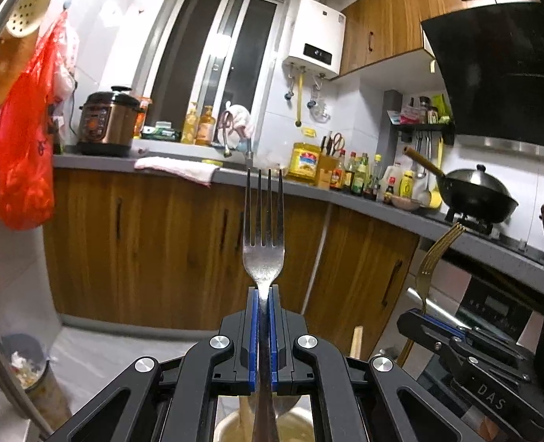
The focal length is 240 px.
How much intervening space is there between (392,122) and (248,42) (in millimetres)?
1138

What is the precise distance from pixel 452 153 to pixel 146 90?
1.82 meters

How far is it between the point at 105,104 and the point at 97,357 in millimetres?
1045

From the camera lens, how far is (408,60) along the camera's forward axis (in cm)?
85.8

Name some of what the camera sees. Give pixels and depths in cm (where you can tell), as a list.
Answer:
- grey counter (375, 207): 74.8 cm
- gold fork (438, 251): 14.5 cm
- silver fork (263, 247): 14.4 cm
- wok (477, 200)

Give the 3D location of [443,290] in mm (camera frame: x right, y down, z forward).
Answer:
(441, 169, 489)

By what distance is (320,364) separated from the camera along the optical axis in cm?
6.4

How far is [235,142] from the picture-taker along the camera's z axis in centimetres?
124.1

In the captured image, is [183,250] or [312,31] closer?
[183,250]

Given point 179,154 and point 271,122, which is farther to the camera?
point 271,122

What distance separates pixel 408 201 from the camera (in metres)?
1.09

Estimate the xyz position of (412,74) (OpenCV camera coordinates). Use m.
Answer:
(0.753, -0.796, 0.963)

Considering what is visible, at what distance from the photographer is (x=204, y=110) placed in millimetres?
1399

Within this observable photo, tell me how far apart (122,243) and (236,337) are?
0.90 metres

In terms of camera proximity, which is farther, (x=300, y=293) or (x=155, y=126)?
(x=155, y=126)

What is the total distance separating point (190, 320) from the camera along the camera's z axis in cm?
96.8

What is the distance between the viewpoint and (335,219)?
3.268 feet

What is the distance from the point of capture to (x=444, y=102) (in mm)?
895
